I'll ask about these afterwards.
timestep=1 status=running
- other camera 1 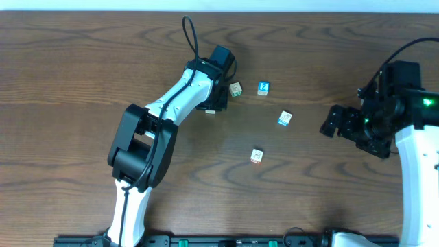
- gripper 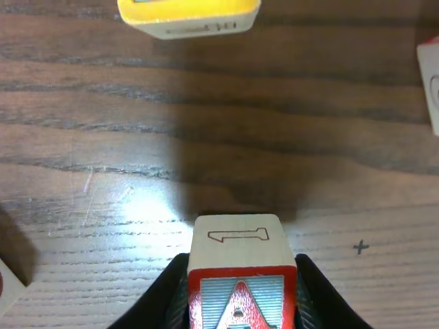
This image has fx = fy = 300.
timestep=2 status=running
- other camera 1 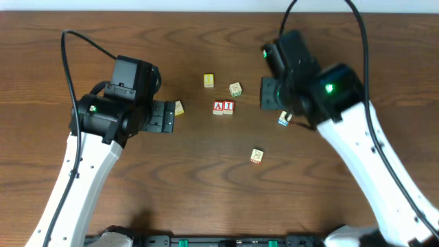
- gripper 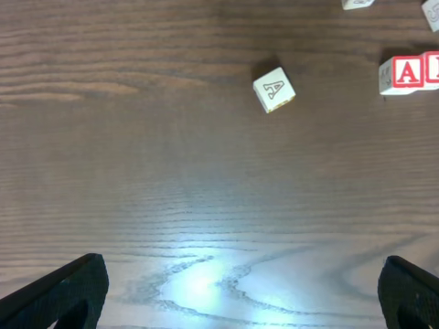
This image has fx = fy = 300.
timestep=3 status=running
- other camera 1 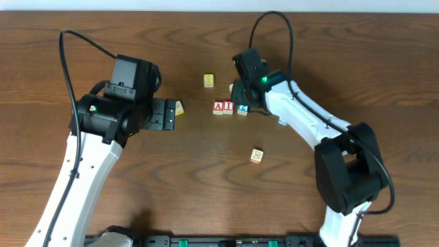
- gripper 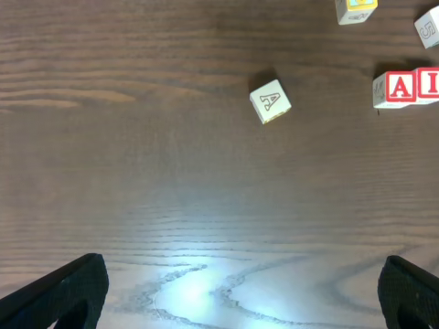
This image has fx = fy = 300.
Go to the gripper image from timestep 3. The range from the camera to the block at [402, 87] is 0.271 meters.
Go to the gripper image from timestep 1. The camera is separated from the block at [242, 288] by 0.080 meters.
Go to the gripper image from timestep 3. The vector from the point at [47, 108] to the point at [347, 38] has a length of 0.329 meters.
